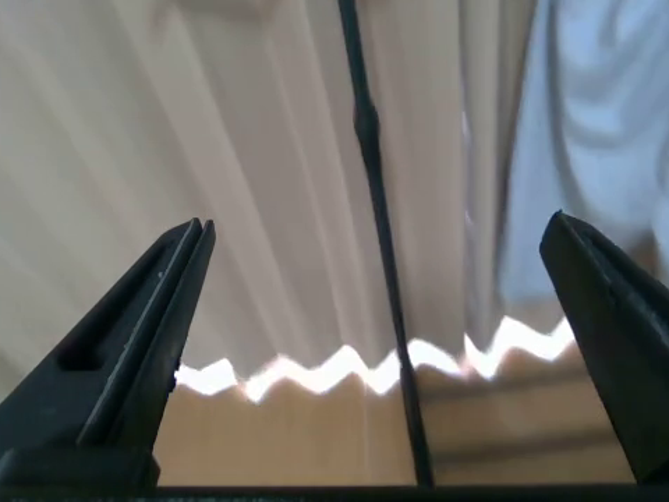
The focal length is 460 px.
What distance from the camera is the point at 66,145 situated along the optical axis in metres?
0.829

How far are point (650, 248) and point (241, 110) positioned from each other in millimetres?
685

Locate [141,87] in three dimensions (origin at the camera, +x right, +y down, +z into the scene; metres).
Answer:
(-0.322, -0.275, 0.771)

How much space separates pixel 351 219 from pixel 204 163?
0.977 feet

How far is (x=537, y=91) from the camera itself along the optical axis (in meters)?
0.712

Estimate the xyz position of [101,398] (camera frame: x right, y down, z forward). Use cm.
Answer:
(-5.0, 3.2, 9.9)

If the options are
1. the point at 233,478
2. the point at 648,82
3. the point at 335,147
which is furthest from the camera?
the point at 233,478

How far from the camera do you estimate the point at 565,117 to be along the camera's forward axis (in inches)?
27.22

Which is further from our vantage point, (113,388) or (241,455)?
(241,455)

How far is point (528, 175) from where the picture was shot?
826 mm

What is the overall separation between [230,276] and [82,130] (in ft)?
1.419

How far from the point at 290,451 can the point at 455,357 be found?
496 millimetres

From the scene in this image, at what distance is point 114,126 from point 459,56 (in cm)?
58.4

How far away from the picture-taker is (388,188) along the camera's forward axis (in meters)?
0.927

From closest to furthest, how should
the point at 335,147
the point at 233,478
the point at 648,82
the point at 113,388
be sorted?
the point at 113,388 < the point at 648,82 < the point at 335,147 < the point at 233,478

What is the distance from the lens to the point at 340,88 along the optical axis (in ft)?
2.459

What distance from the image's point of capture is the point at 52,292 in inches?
43.63

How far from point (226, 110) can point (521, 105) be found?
0.489 m

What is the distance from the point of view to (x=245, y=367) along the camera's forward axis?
1315mm

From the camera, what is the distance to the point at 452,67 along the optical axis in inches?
27.76

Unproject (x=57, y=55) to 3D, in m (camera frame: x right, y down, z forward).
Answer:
(-0.428, -0.304, 0.714)

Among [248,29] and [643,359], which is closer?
[643,359]

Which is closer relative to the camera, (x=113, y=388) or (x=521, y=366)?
(x=113, y=388)
